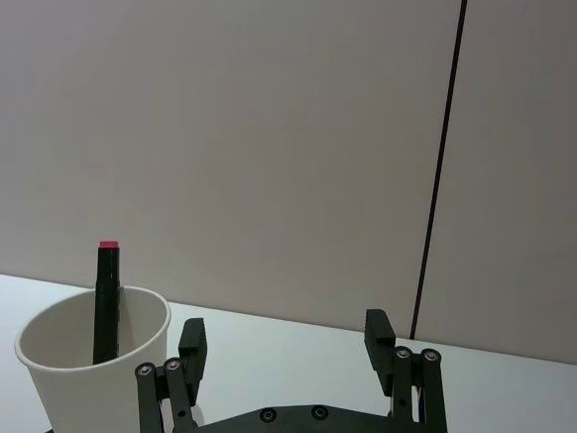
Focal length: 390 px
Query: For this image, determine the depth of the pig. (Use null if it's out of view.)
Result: null
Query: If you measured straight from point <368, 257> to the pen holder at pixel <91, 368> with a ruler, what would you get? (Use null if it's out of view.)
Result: It comes to 26.2 cm.
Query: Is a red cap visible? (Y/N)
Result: Y
